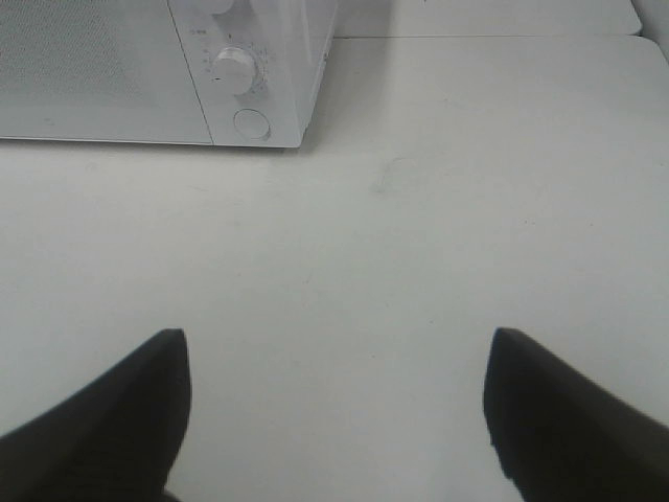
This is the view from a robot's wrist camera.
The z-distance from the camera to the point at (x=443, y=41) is 67.4 centimeters.
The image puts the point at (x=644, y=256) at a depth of 42.8 centimeters.
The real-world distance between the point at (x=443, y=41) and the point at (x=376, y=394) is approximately 48.5 centimeters.
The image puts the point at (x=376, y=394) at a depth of 36.6 centimeters.
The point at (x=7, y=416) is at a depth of 37.7 centimeters.
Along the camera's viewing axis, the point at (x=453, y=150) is 53.3 centimeters out.
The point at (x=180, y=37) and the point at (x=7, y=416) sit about 32.5 centimeters from each other.
